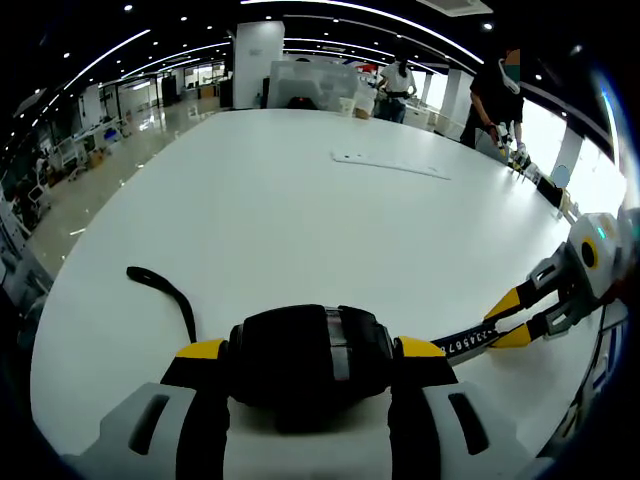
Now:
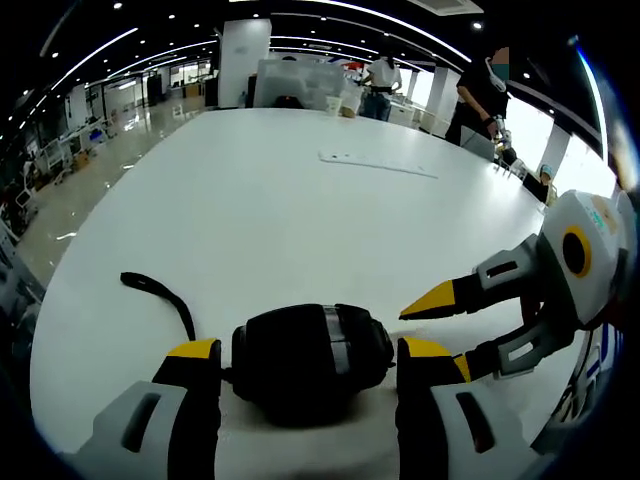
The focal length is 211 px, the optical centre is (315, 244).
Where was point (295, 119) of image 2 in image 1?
[308, 120]
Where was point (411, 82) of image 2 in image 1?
[425, 85]
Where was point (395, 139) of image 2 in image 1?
[409, 141]
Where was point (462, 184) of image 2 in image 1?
[476, 187]
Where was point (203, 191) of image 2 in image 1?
[213, 189]
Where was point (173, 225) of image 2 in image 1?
[182, 222]
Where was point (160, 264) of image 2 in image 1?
[167, 260]
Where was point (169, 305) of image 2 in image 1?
[172, 301]
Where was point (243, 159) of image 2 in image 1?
[255, 158]
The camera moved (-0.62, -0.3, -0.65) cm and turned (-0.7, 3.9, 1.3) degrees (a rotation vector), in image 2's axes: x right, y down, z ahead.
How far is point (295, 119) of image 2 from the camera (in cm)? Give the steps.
In image 1: (308, 120)
Lens distortion: too large to triangulate
Estimated depth ≈ 70.1 cm
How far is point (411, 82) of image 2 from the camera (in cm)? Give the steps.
In image 1: (425, 85)
Lens distortion: too large to triangulate
Estimated depth ≈ 414.2 cm
